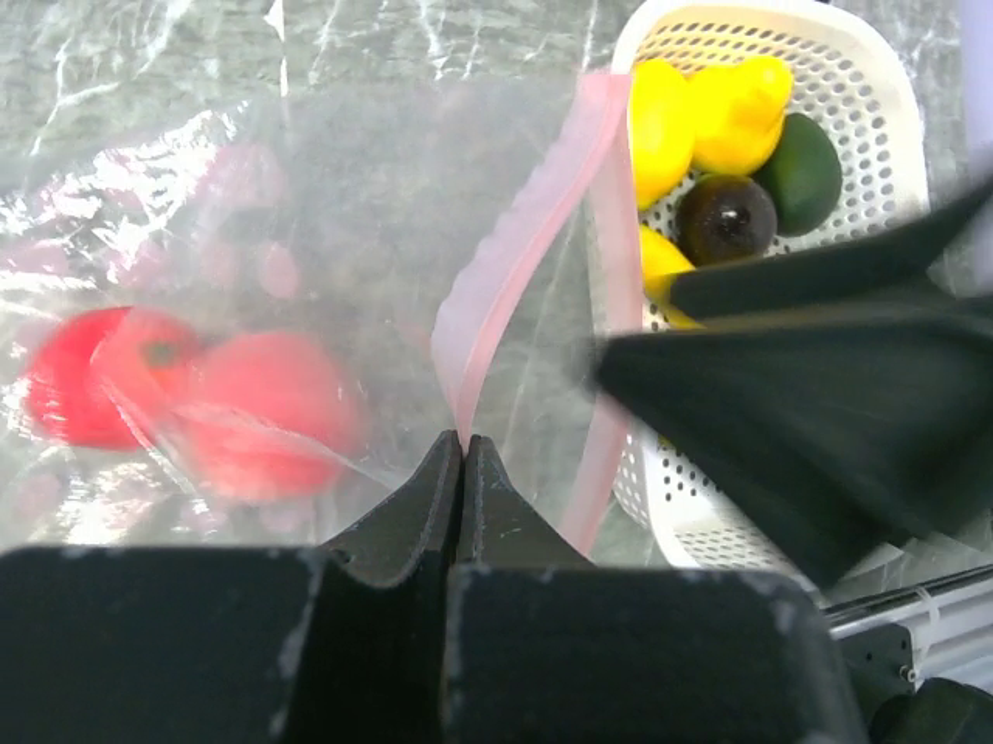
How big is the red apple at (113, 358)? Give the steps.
Real size ≈ 7.2 cm
Endpoints: (71, 443), (138, 308)
Apparent size = sqrt((138 - 71)^2 + (443 - 308)^2) = 151 px
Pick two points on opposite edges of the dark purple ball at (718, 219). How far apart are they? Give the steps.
Real size ≈ 6.4 cm
Endpoints: (675, 227), (775, 209)
Apparent size = sqrt((775 - 675)^2 + (227 - 209)^2) = 102 px
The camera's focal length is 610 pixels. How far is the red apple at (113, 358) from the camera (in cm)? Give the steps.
Depth = focal length * real size / apparent size = 610 * 7.2 / 151 = 29.1 cm
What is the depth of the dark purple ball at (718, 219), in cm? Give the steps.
Depth = focal length * real size / apparent size = 610 * 6.4 / 102 = 38.3 cm
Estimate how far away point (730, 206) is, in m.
0.39
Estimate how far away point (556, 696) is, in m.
0.03
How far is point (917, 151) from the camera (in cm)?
40.3
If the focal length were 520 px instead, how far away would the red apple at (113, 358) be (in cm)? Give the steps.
Depth = focal length * real size / apparent size = 520 * 7.2 / 151 = 24.8 cm
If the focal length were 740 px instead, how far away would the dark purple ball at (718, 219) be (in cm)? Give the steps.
Depth = focal length * real size / apparent size = 740 * 6.4 / 102 = 46.4 cm
